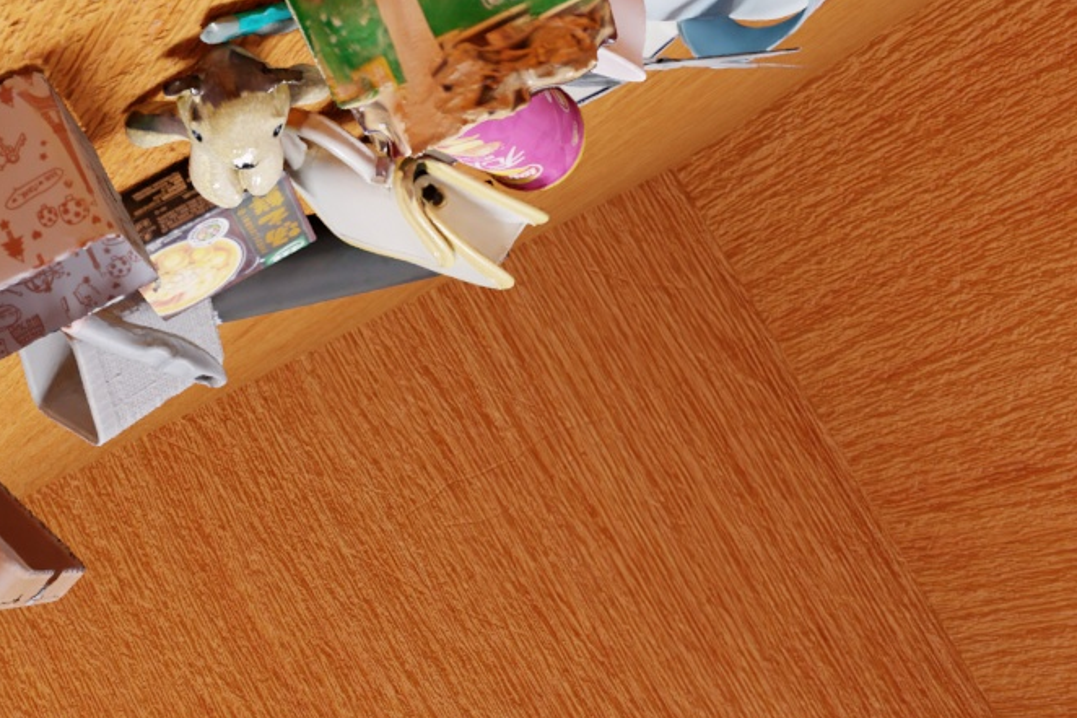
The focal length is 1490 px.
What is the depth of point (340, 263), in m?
1.055
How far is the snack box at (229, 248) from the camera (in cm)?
93.0
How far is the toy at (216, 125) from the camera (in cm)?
74.0
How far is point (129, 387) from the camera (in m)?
0.985
